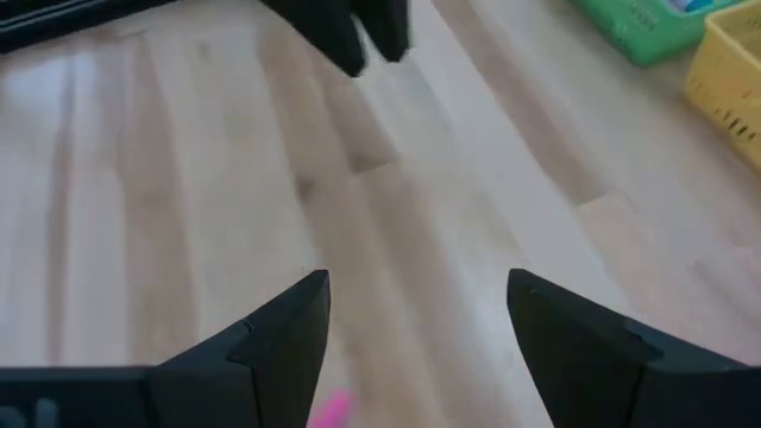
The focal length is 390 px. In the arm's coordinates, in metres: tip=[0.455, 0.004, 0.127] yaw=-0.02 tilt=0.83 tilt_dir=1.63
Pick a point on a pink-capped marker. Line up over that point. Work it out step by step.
Pink-capped marker: at (341, 398)
Where the gripper would land: (419, 351)
Gap right in the image: about -0.044 m
Gap up in the image: about -0.026 m
Image right, in the arm's axes = (cos(yaw), sin(yaw)) = (cos(-0.02), sin(-0.02)) = (1.000, -0.020)
Image up, in the arm's axes = (-sin(yaw), cos(yaw)) = (0.020, 1.000)
Move = gap right * image right + gap up * image up = -0.044 * (1.000, -0.020) + (-0.026) * (0.020, 1.000) = (-0.045, -0.025) m
New position = tip + move = (0.455, 0.004) + (-0.045, -0.025) = (0.410, -0.021) m
Length of the move = sqrt((-0.045)^2 + (-0.025)^2) = 0.051 m
Already lined up (within 0.02 m)? 0.051 >= 0.02, so no
